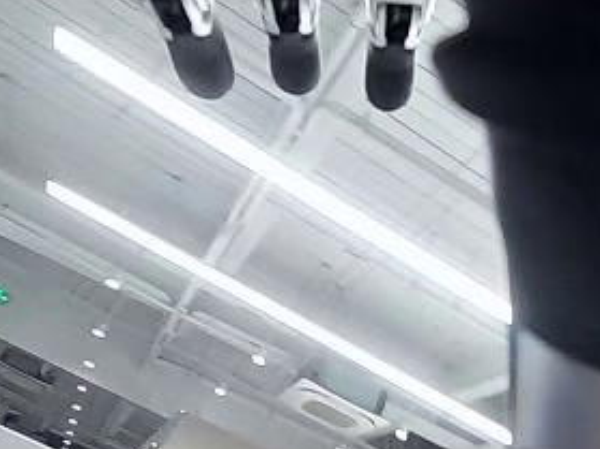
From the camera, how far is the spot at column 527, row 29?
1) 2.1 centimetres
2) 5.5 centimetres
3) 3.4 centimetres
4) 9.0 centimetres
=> 4
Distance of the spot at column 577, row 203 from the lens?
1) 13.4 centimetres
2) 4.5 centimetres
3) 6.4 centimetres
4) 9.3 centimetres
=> 4
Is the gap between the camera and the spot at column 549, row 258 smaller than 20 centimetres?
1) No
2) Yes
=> 2
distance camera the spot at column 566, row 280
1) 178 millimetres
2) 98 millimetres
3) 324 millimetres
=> 2
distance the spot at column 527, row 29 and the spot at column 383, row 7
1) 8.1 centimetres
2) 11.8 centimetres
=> 2
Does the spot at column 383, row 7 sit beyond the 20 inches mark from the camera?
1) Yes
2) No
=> 2
